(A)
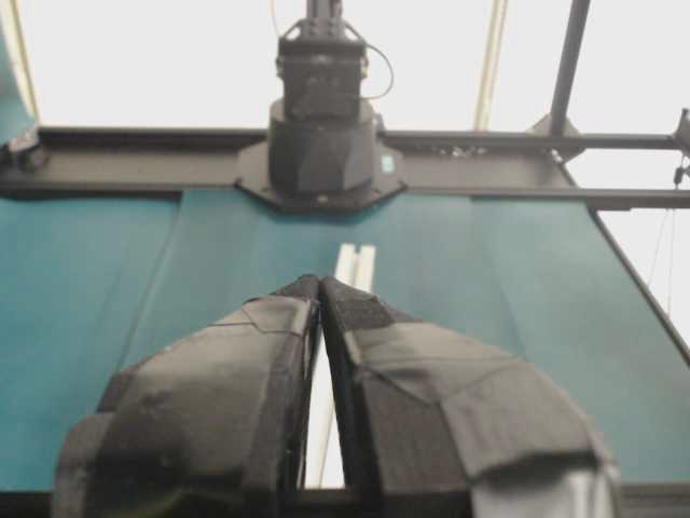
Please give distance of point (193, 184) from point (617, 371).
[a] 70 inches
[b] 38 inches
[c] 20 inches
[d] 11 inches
c
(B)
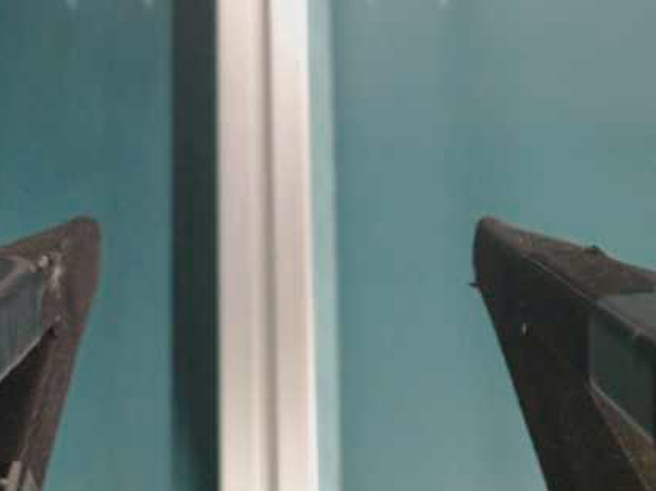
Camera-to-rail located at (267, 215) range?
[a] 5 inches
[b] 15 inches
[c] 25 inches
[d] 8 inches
b
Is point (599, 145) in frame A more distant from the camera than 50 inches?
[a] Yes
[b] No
b
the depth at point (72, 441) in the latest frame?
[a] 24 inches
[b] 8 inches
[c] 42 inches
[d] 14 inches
d
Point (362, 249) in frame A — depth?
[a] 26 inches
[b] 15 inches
a
